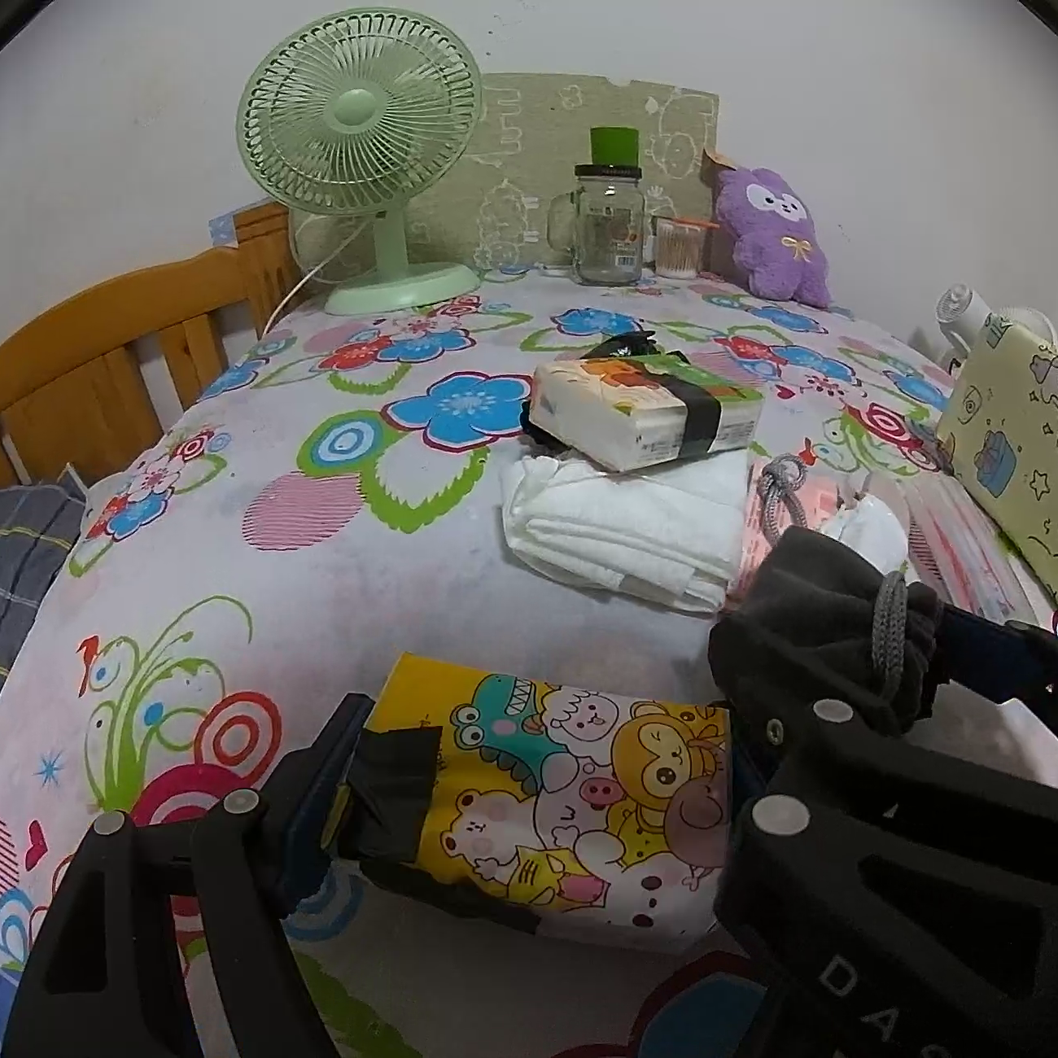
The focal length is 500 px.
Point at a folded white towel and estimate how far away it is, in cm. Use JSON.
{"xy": [628, 521], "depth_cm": 14.4}
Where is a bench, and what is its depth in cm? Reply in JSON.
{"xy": [286, 570], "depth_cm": 16.8}
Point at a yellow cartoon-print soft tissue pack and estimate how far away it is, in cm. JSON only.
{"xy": [570, 782], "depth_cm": 8.6}
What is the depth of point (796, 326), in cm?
39.8
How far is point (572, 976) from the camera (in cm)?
7.8
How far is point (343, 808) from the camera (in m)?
0.081
